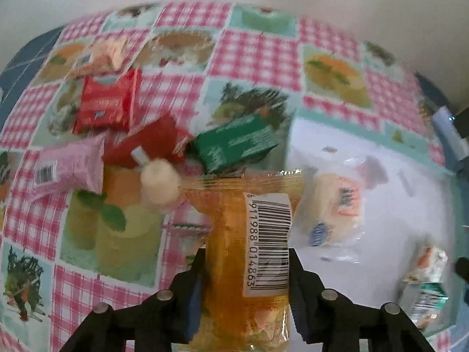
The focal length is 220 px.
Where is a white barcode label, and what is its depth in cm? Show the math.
Position in the image: (269, 216)
Edge pixels: (266, 296), (267, 194)
Size in pixels = √((267 - 266)² + (296 - 194)²) = 102 px
Real size ≈ 5.0 cm
Distance from the camera = focal length · real size / size in pixels = 220 · 5.0 / 102 = 10.8 cm
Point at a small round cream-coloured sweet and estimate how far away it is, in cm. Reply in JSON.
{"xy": [159, 176], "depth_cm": 15.7}
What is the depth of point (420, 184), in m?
0.232
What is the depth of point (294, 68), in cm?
26.0
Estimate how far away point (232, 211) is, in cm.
10.4
